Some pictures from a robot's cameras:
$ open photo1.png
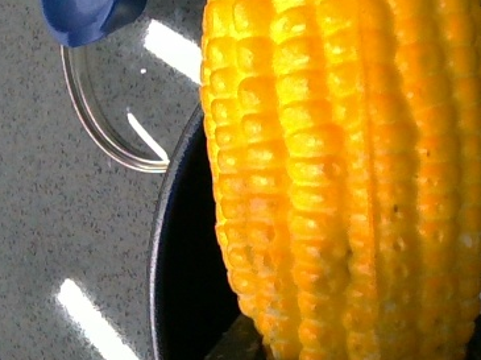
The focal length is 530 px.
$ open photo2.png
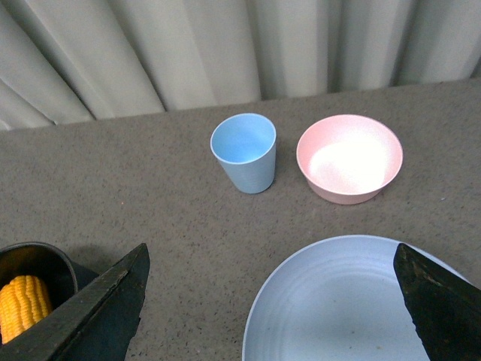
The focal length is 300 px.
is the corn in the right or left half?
left
